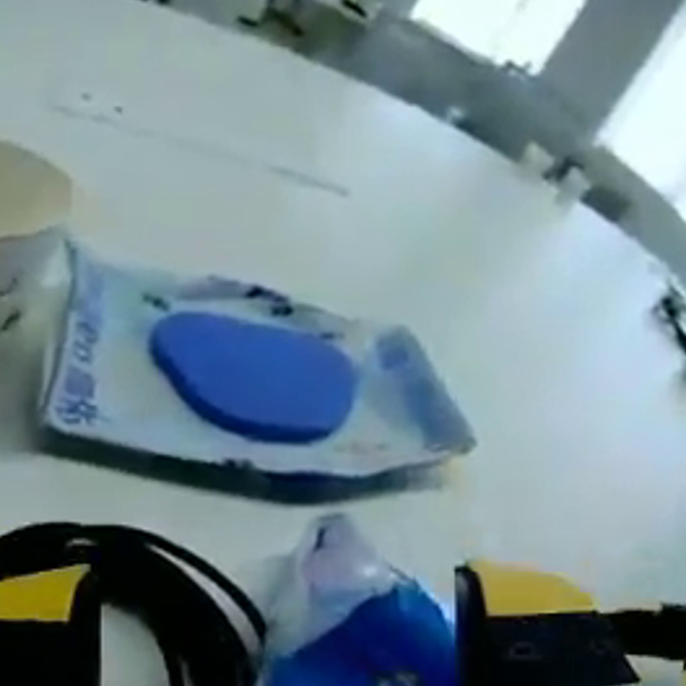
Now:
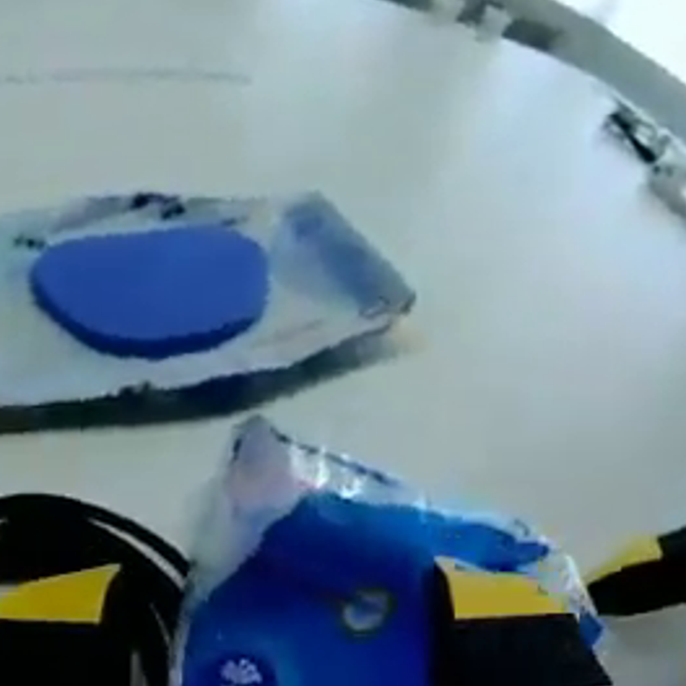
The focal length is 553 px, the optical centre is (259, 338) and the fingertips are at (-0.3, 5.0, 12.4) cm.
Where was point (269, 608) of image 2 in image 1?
[322, 671]
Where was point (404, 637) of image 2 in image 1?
out of view
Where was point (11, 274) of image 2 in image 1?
[138, 325]
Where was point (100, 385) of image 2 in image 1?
[203, 451]
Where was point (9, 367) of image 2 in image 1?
[125, 410]
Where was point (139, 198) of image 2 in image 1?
[254, 289]
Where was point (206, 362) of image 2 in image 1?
[296, 455]
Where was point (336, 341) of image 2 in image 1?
[401, 464]
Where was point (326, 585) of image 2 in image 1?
[371, 660]
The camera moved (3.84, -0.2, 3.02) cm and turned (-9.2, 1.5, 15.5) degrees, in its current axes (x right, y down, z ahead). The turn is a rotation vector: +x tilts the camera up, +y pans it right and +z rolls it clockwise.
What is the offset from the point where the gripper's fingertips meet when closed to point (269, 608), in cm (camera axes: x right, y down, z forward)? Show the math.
In image 1: (322, 671)
Lens distortion: too large to triangulate
Estimated depth ≈ 12.6 cm
Right of the camera ≈ 0.2 cm
Down from the camera ≈ 6.7 cm
Offset = (right, down, depth) − fingertips = (0.2, 6.7, 12.6) − (-0.3, 5.0, 12.4) = (0.5, 1.7, 0.2) cm
Between the fingers? maybe
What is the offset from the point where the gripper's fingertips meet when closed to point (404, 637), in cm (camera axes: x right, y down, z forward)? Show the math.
In image 1: out of view, so can't triangulate
Estimated depth ≈ 13.8 cm
Right of the camera ≈ 4.1 cm
Down from the camera ≈ 8.6 cm
Offset = (right, down, depth) − fingertips = (4.1, 8.6, 13.8) − (-0.3, 5.0, 12.4) = (4.4, 3.6, 1.4) cm
Between the fingers? no
